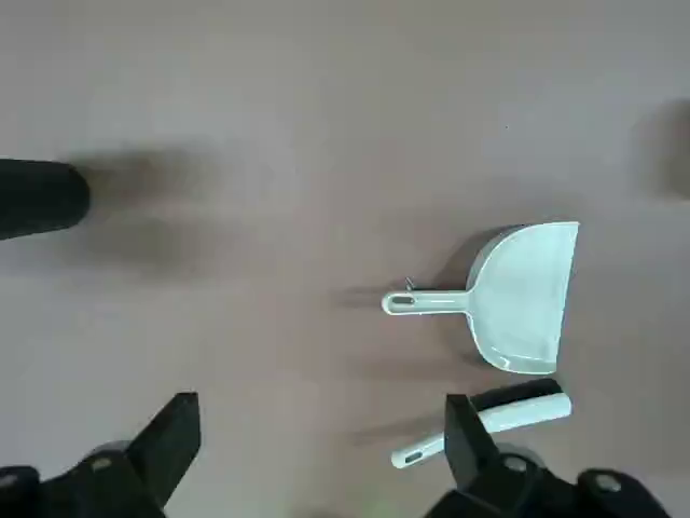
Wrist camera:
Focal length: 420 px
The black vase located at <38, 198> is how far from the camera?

The black vase located at <38, 198> sits about 18.6 inches away.

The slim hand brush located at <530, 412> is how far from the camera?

The slim hand brush located at <530, 412> sits about 23.7 inches away.

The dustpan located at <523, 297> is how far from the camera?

The dustpan located at <523, 297> sits about 24.5 inches away.

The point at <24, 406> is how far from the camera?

The point at <24, 406> sits about 26.1 inches away.

